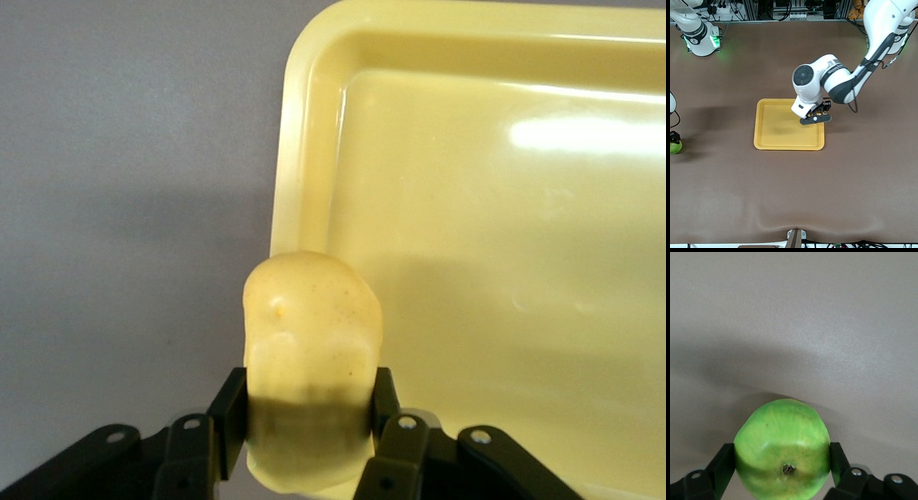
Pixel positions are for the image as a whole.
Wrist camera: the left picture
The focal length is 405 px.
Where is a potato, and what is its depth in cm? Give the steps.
Position in the image: (312, 345)
Edges: (247, 373), (376, 371)
Size in pixels = sqrt((376 - 247)**2 + (373 - 371)**2) = 129 px
Real size ~ 4.5 cm
Depth = focal length * real size / size in pixels = 405 * 4.5 / 129 = 14.1 cm
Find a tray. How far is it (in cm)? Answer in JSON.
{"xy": [500, 259], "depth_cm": 22.1}
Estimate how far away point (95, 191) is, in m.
0.265
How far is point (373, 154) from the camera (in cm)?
22.6
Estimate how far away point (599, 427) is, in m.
0.223
